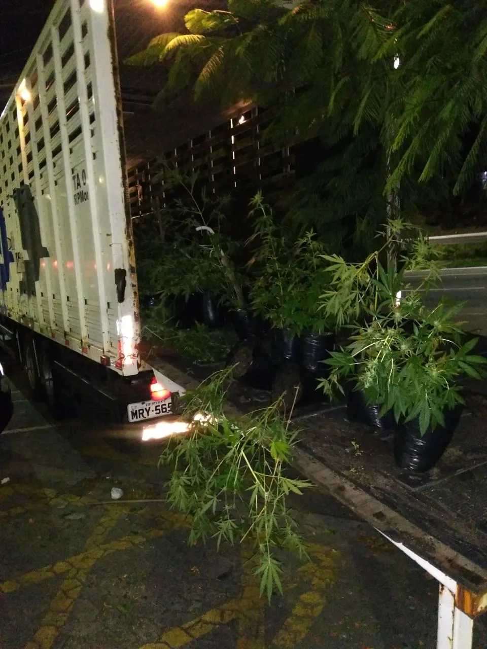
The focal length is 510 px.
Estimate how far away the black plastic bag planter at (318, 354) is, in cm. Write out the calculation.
Endpoints: (318, 334), (318, 375)
True size ≈ 33.5 cm
Size in the image = 375 − 334 = 41 px
Depth = focal length × true size / size in the image = 510 × 33.5 / 41 = 416.7 cm
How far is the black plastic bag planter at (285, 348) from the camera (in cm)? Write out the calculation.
Endpoints: (281, 329), (281, 364)
True size ≈ 30.2 cm
Size in the image = 364 − 329 = 35 px
Depth = focal length × true size / size in the image = 510 × 30.2 / 35 = 440.1 cm
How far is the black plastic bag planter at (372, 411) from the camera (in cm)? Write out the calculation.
Endpoints: (346, 396), (393, 429)
True size ≈ 36.8 cm
Size in the image = √((393 − 346)² + (429 − 396)²) = 57 px
Depth = focal length × true size / size in the image = 510 × 36.8 / 57 = 329.3 cm
